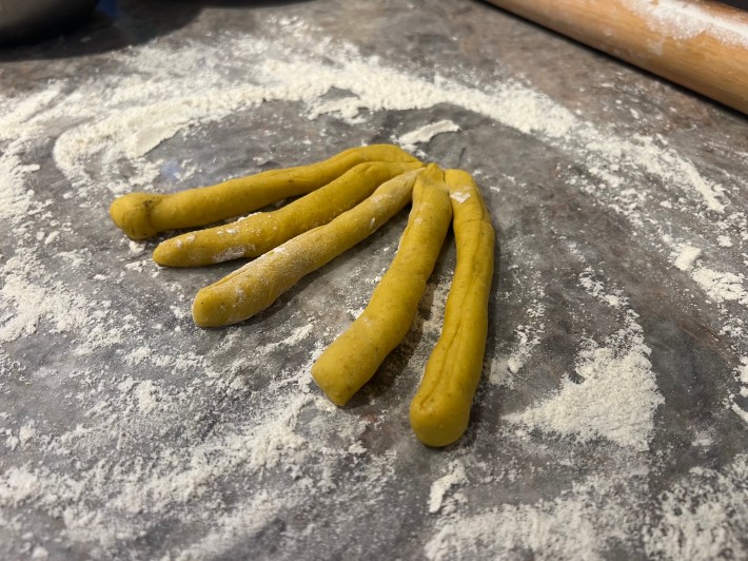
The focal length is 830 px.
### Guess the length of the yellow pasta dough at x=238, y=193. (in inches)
4.3 in

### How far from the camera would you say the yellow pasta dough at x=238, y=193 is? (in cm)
30.5 cm

